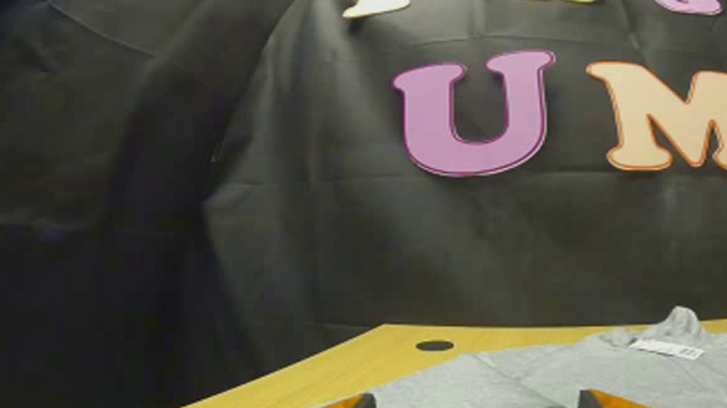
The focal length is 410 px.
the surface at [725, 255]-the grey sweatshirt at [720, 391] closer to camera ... the grey sweatshirt at [720, 391]
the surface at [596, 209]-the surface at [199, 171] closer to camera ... the surface at [596, 209]
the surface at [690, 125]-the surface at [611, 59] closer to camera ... the surface at [690, 125]
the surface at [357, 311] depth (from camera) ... 71.0 cm
